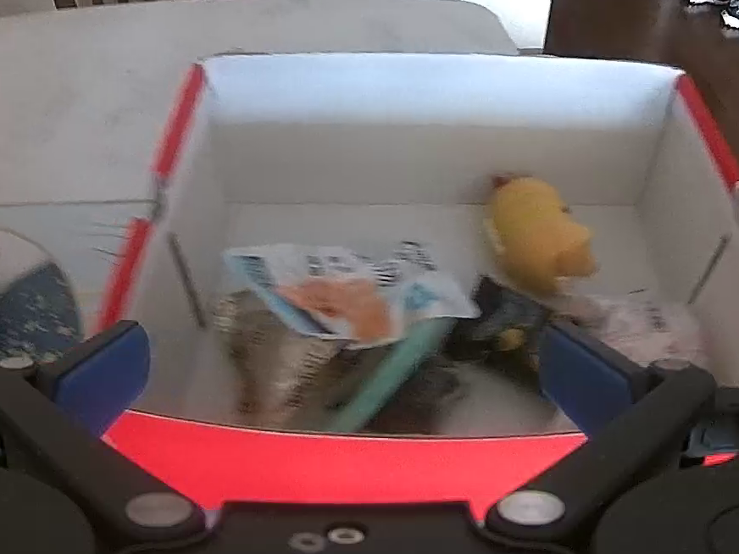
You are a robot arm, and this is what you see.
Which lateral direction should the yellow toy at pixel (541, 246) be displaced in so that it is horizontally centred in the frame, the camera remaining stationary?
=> Left.
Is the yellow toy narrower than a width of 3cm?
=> No.
